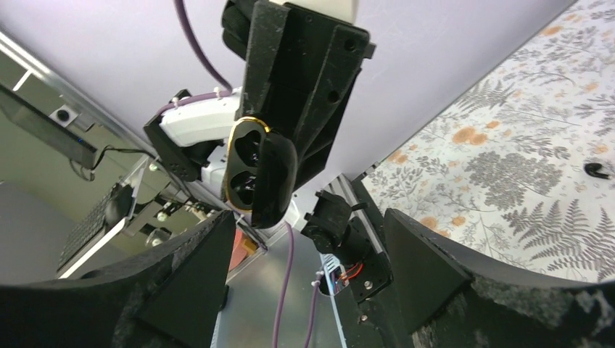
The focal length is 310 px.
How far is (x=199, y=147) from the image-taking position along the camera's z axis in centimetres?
49.8

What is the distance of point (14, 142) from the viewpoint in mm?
2142

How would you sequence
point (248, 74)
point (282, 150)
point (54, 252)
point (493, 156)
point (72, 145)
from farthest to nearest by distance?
point (54, 252) > point (72, 145) > point (493, 156) > point (248, 74) > point (282, 150)

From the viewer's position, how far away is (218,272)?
122 millimetres

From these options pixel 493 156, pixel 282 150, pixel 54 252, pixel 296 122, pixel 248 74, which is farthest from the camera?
pixel 54 252

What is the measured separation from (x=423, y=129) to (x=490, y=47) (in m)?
0.271

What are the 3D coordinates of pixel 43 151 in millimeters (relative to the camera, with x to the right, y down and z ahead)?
(-1885, -182, 2191)

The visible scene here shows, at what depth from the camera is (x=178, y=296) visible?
8.6cm

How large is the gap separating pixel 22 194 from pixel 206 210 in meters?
2.194

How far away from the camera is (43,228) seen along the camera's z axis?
2095mm

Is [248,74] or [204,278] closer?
[204,278]

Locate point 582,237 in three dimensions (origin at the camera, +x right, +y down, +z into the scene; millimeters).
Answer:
(319, 70, 363)

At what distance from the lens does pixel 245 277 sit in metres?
0.857

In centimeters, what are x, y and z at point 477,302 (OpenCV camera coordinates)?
(3.5, 2.6, 6.6)

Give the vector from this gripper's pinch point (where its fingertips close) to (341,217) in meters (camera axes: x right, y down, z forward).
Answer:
(0.054, 0.048, 0.378)

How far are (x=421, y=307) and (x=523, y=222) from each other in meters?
0.414

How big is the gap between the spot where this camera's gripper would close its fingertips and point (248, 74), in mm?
101

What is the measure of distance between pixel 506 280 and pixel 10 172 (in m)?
3.065

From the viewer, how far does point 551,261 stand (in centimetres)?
37.0

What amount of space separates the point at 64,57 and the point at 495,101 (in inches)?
35.55

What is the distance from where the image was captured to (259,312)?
0.702m

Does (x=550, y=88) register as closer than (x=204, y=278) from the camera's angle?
No

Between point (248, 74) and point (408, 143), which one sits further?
point (408, 143)

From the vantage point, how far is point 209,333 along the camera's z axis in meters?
0.112

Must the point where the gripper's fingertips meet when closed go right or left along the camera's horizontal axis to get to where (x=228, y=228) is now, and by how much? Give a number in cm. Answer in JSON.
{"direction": "left", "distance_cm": 3.5}

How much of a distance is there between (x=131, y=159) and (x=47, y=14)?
329 mm

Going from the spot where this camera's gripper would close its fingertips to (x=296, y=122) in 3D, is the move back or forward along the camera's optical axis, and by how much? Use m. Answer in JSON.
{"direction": "forward", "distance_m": 0.078}
